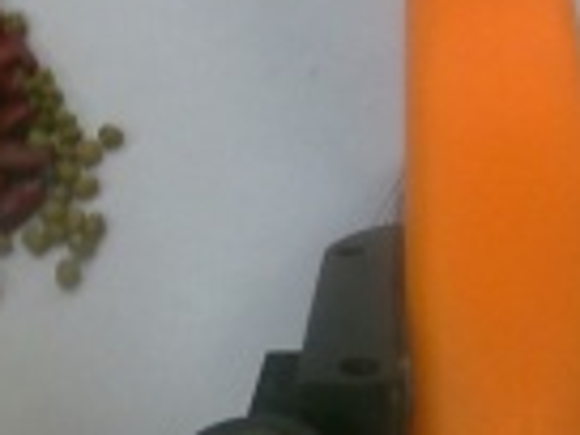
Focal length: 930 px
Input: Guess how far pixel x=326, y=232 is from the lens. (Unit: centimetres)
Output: 17.9 cm.
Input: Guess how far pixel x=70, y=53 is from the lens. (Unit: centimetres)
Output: 21.2 cm.
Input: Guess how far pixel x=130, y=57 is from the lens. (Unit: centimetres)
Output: 20.9 cm.
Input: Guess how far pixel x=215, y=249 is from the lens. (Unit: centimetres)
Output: 18.0 cm.
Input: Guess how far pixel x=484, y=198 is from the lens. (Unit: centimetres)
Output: 9.5 cm.
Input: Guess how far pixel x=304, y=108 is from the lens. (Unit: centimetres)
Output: 19.5 cm.
